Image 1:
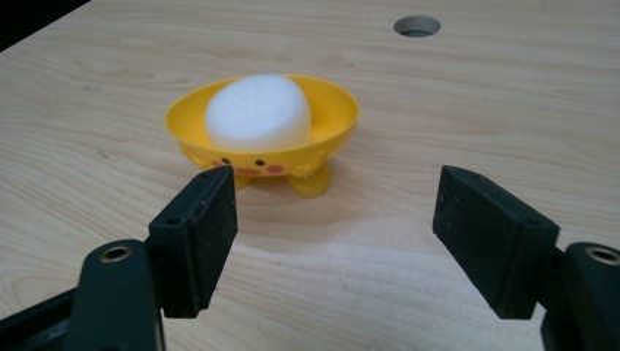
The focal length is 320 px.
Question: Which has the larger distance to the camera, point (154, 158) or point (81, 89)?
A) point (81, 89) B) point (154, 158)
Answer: A

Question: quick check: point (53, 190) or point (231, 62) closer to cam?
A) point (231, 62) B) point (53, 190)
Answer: B

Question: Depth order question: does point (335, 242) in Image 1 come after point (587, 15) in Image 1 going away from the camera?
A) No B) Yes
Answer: A

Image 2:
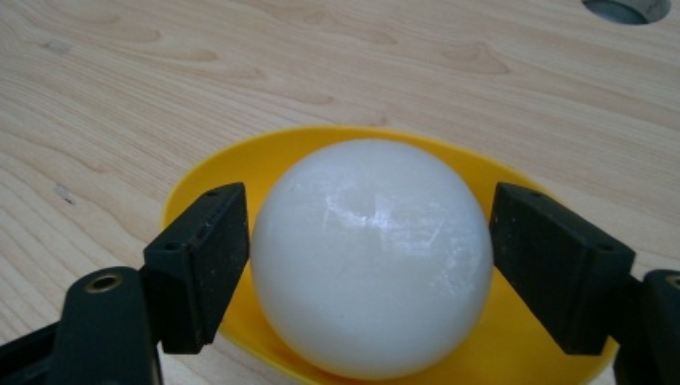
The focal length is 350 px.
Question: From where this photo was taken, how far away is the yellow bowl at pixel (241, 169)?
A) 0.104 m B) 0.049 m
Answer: A

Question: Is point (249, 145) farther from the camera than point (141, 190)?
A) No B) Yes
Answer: A

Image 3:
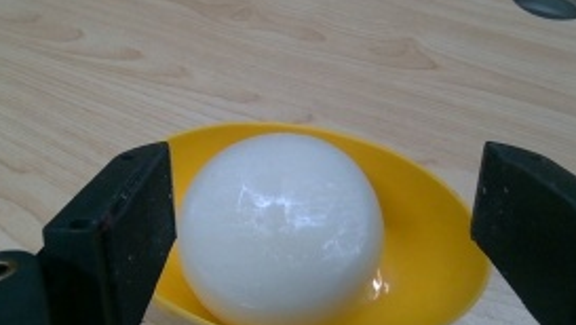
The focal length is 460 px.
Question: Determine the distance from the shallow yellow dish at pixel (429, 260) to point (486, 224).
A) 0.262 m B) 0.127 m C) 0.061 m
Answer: C

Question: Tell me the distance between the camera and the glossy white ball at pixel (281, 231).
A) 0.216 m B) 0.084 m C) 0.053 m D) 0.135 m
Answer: D

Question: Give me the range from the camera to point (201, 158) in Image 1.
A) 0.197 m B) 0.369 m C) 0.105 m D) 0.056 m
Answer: A

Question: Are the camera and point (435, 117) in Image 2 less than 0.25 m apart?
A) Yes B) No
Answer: A

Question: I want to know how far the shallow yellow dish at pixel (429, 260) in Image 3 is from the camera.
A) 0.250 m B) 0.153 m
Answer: B

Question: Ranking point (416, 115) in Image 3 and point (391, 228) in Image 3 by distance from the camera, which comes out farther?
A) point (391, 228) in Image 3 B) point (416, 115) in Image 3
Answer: B

